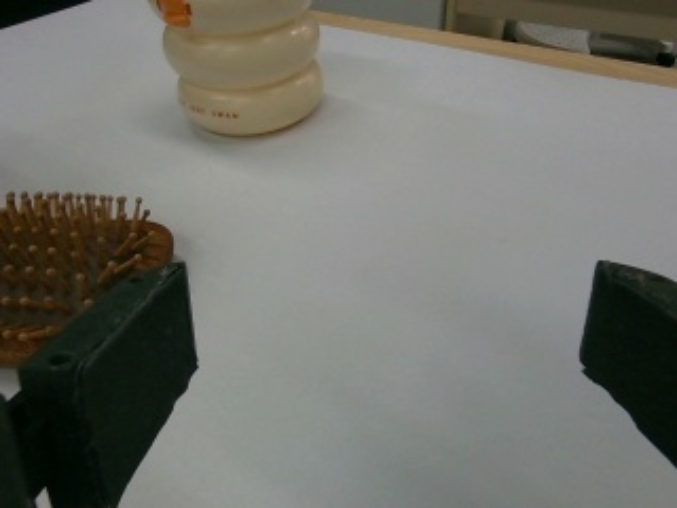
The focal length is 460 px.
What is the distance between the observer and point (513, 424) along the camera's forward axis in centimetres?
15.8

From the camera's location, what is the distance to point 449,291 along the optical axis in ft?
0.666

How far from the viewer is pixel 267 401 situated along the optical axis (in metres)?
0.170

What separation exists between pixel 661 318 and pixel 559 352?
4.34 inches

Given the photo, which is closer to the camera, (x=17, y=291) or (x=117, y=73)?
(x=17, y=291)

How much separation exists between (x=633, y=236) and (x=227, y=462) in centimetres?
20.8

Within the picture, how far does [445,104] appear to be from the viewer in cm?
33.1

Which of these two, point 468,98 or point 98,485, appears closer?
point 98,485

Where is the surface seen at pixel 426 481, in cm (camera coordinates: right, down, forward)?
(2.8, 7.3, 14.6)

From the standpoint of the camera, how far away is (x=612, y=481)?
0.142 m

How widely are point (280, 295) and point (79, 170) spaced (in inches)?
7.08

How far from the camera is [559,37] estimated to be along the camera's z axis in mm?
1682

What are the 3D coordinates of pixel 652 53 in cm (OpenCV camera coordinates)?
(119.0, -75.8, 170.2)

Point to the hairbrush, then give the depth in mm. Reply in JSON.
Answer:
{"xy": [17, 280], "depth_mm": 202}

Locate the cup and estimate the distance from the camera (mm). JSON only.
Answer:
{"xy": [246, 73], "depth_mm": 277}

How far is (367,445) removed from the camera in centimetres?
15.6

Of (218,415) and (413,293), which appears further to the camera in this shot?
(413,293)

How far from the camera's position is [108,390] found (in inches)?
2.66

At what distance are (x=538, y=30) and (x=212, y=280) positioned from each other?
1914 millimetres
